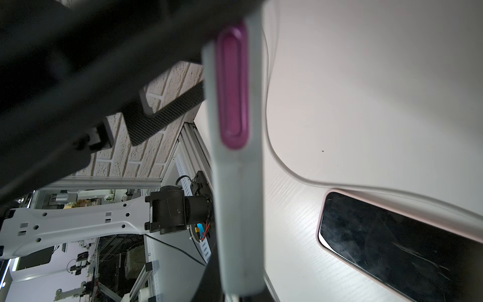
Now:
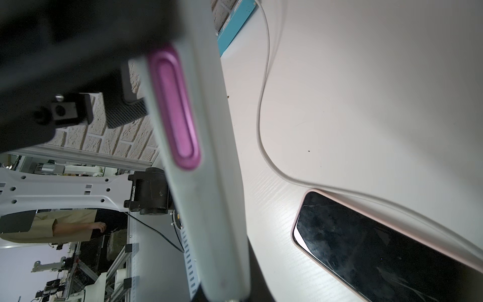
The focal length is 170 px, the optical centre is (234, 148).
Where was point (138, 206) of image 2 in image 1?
[158, 227]
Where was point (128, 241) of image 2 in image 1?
[147, 260]
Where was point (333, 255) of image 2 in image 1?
[363, 255]
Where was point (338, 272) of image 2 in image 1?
[371, 271]
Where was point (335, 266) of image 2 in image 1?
[367, 265]
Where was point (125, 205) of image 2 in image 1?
[146, 228]
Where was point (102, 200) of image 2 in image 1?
[123, 226]
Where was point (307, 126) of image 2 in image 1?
[318, 126]
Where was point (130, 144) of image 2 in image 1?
[139, 163]
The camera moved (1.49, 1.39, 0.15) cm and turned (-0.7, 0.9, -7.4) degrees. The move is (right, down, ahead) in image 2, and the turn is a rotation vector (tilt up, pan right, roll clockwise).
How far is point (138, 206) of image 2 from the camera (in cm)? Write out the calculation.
Same point in image 1: (158, 227)
Lens distortion: small, but non-square pixels can throw off triangulation
Estimated depth ≈ 33.5 cm
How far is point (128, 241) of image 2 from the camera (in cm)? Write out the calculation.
Same point in image 1: (147, 260)
Lens distortion: small, but non-square pixels can throw off triangulation
Estimated depth ≈ 77.9 cm
